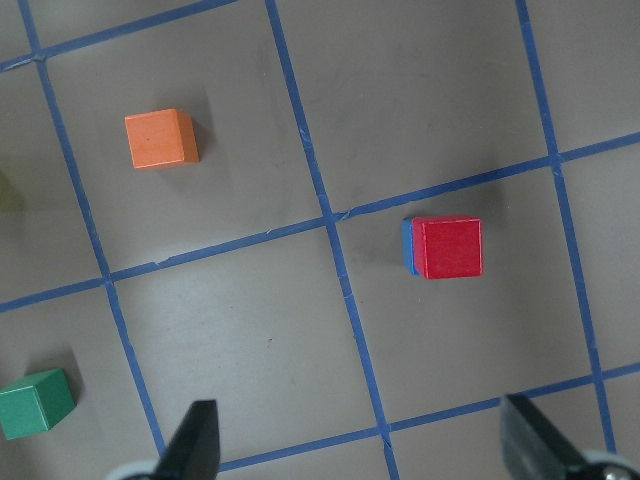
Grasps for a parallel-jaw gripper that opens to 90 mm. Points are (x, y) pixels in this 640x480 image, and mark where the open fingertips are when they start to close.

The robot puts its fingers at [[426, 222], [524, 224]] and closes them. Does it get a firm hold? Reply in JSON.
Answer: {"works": false, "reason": "finger_hits_object"}

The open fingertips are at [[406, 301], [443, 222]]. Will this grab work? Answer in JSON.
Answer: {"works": false, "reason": "finger_hits_object"}

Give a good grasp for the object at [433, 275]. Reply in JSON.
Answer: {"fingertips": [[403, 251], [483, 243]]}

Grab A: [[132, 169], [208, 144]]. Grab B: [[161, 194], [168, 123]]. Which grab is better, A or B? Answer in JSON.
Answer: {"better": "A", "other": "finger_hits_object"}

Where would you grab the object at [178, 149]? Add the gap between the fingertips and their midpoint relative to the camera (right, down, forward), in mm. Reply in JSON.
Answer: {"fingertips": [[154, 177], [179, 105]], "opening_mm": 76, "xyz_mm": [-153, -97, 459]}

